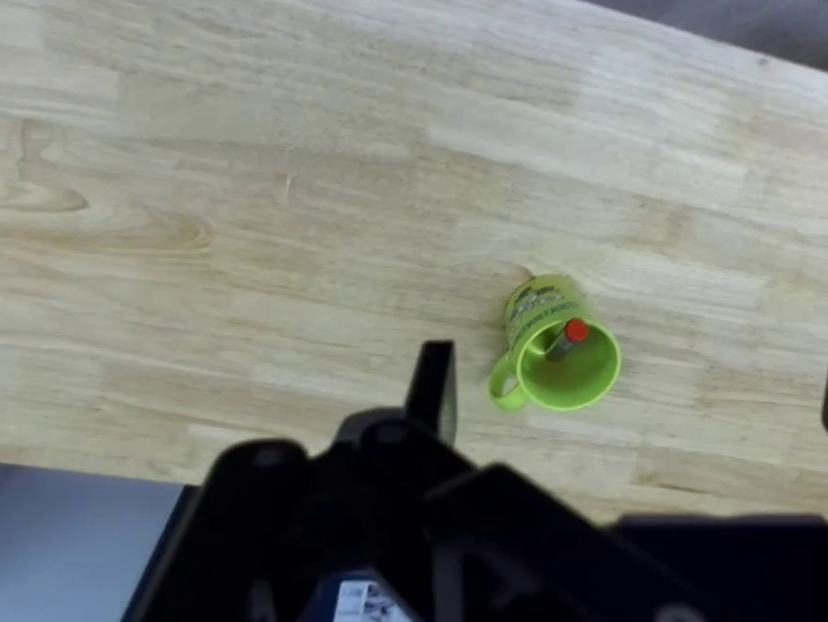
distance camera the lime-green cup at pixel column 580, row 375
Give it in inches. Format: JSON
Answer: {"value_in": 23.4}
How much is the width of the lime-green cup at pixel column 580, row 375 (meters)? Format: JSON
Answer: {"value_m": 0.089}
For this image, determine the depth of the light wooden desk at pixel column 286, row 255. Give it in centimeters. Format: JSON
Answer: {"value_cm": 58.9}
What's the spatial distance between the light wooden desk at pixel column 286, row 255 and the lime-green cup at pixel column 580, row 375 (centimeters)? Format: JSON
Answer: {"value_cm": 27.1}
